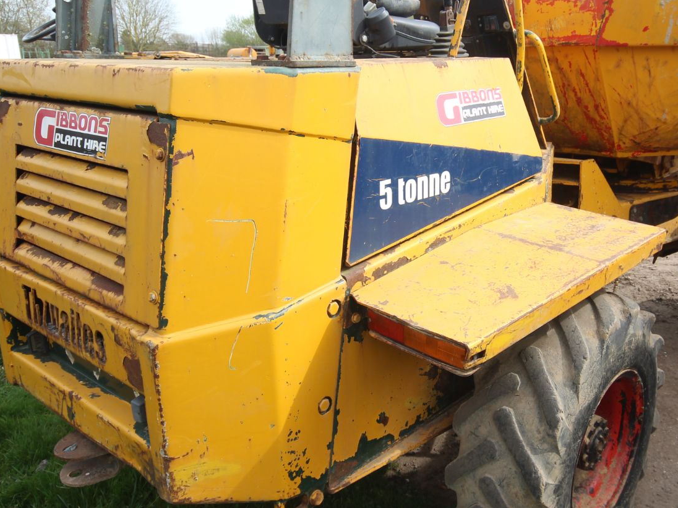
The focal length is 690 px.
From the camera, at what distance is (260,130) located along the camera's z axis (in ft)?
5.65

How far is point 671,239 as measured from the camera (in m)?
4.09

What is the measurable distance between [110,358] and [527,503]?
128 cm

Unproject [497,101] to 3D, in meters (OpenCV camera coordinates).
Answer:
(0.59, -0.57, 2.51)

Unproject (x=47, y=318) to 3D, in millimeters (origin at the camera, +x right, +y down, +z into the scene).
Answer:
(-886, 197, 2258)

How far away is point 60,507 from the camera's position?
9.98 ft

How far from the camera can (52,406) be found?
234 cm

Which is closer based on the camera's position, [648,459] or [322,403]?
[322,403]

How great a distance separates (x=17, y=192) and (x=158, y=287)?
0.92 metres

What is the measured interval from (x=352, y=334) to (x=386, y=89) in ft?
2.40

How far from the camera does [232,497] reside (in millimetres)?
1909

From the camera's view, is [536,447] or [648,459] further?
[648,459]

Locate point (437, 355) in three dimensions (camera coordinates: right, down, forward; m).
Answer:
(0.27, 0.27, 1.85)

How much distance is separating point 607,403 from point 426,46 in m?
1.62

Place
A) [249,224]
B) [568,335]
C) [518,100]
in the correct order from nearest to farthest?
[249,224], [568,335], [518,100]

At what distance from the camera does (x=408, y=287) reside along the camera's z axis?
6.65 ft

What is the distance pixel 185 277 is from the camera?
1736 millimetres

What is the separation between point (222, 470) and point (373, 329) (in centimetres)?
55

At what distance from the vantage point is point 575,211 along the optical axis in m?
2.68

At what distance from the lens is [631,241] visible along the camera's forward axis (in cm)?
238

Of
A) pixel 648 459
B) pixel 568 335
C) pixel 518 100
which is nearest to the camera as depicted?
pixel 568 335

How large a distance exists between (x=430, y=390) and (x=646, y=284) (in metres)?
3.59

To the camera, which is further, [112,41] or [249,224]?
[112,41]
